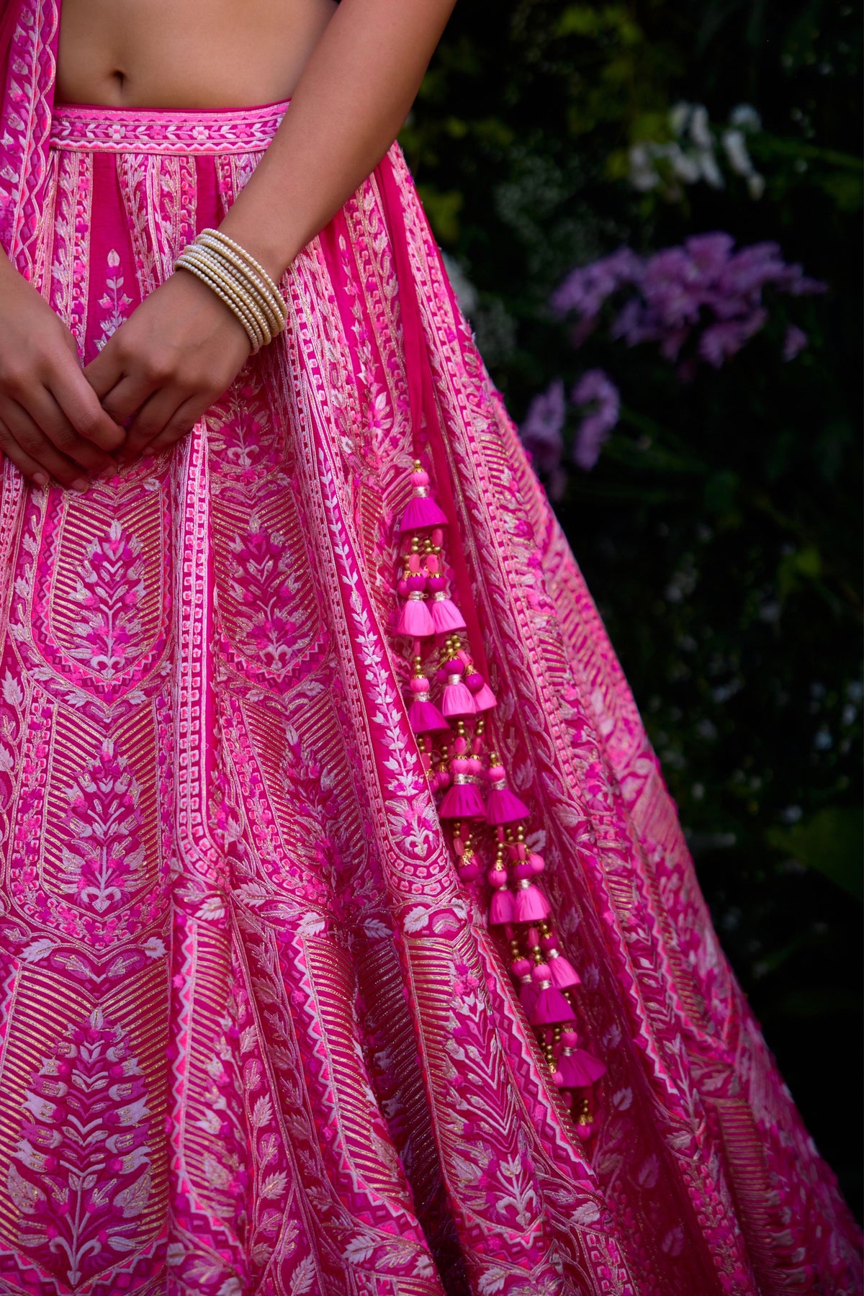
Range to the stacked bangle at (237, 284)? Use cm. -> Roughly 86.4 centimeters
Can you estimate how long the beaded latkan at (495, 806) is? Use cm. -> Roughly 40.0 centimeters
The stacked bangle at (237, 284) — how long is it? Use cm. -> Roughly 6.9 centimeters
